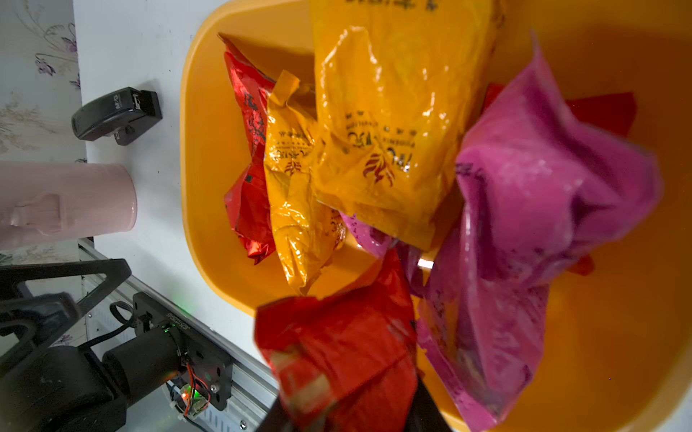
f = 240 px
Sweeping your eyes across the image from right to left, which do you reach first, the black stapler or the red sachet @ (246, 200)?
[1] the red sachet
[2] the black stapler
1
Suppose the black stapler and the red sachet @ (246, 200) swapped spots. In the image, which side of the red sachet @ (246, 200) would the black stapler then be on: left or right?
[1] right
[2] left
1
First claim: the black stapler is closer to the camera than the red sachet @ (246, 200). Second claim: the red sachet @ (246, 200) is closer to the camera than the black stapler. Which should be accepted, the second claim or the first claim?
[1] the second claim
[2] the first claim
1
